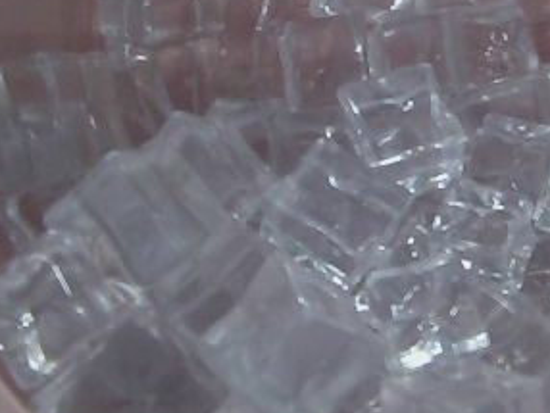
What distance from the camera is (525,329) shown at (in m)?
0.170

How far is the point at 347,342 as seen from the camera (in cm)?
15.8

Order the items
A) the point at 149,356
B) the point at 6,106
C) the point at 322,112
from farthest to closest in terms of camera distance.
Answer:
1. the point at 322,112
2. the point at 6,106
3. the point at 149,356

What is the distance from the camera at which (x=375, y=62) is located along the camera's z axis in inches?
8.41

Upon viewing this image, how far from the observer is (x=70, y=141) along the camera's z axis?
0.582 ft

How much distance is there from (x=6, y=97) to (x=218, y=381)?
67 mm

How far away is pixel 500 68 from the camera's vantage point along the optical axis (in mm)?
216

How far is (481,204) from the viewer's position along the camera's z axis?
0.624ft

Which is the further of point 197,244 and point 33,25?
point 33,25

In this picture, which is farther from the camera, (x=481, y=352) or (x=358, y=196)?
(x=358, y=196)

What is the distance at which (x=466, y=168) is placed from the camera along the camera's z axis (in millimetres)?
197

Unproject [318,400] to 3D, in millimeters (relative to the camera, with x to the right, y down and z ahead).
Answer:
(7, 33, 153)

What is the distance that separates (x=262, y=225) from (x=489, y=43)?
8.1 centimetres

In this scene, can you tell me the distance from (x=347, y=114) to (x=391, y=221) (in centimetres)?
3.1

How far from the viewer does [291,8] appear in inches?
8.82

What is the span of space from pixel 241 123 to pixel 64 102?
0.039 metres

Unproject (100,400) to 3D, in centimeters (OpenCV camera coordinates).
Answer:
(-2.6, 2.9, 13.7)

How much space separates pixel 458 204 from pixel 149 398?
0.081m

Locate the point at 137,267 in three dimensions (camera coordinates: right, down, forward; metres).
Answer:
(-0.024, 0.011, 0.159)

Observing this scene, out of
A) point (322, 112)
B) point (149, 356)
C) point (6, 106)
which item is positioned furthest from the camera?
point (322, 112)

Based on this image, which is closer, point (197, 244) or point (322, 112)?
point (197, 244)

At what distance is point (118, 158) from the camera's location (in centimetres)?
16.7

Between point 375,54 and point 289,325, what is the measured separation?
0.084m
